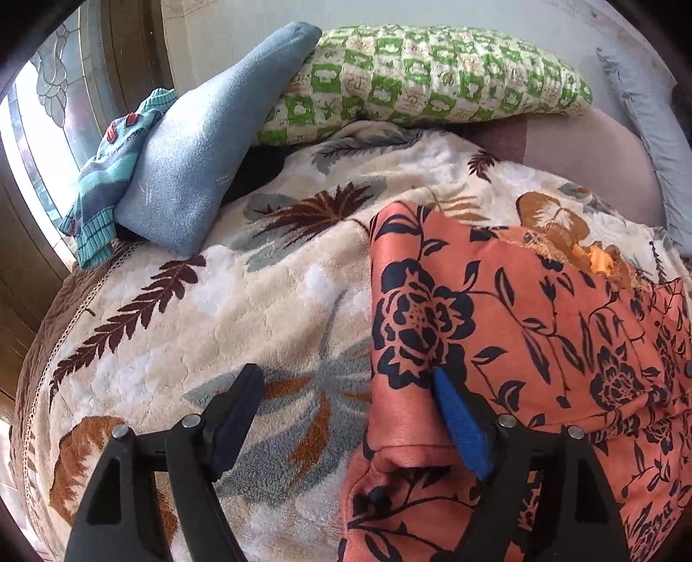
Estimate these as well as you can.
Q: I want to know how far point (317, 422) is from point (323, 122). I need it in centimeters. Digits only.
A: 33.1
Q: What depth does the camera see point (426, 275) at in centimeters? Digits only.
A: 14.9
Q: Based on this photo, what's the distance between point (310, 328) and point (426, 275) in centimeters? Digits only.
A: 7.7
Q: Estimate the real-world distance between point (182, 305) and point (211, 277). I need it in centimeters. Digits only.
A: 3.5
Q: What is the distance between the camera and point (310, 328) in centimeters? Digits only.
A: 16.5
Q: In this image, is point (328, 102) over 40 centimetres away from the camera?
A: no
